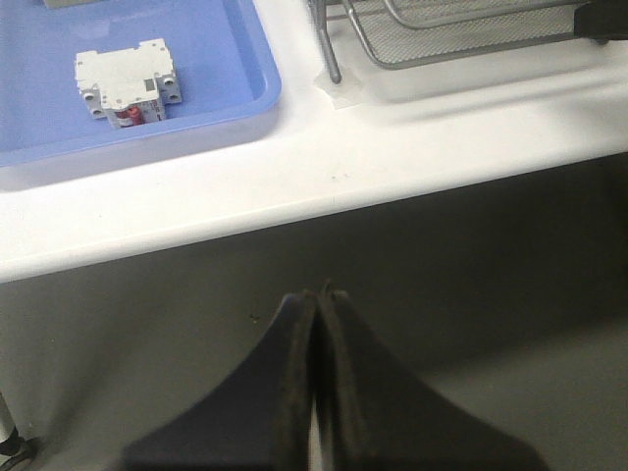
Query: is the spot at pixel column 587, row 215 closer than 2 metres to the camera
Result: yes
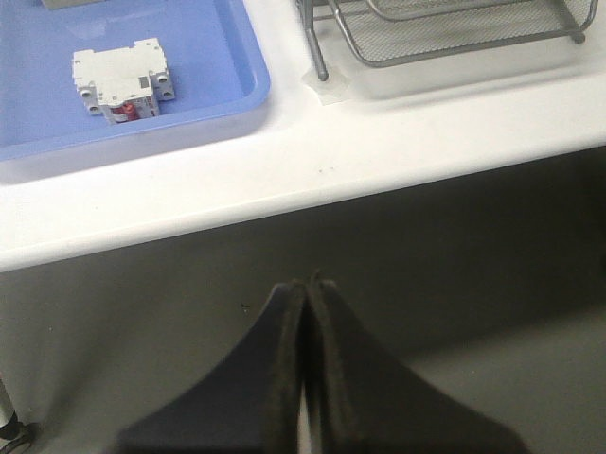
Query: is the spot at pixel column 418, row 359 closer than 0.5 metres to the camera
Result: no
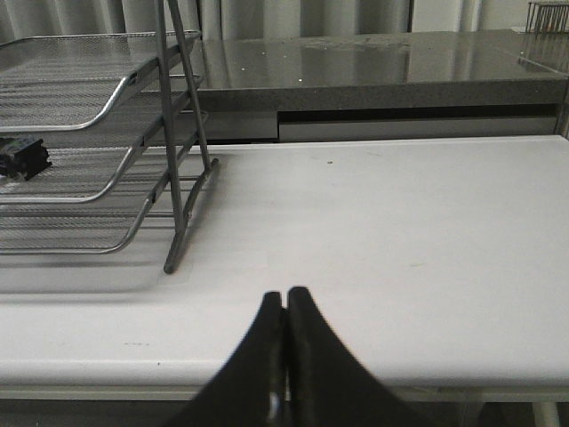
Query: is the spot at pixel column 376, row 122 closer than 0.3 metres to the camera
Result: no
